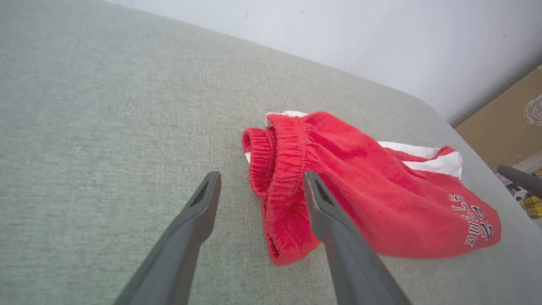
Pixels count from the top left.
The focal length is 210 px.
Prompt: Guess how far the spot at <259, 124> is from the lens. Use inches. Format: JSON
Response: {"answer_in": 8.0}

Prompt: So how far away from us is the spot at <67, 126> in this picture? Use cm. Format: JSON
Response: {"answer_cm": 13.6}

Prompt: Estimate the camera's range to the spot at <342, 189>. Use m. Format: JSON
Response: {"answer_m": 0.153}

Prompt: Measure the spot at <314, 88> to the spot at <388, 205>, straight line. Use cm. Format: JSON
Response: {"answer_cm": 19.1}

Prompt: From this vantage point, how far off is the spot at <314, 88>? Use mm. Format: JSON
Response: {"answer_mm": 303}

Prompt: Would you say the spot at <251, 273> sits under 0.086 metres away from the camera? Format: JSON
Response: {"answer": false}

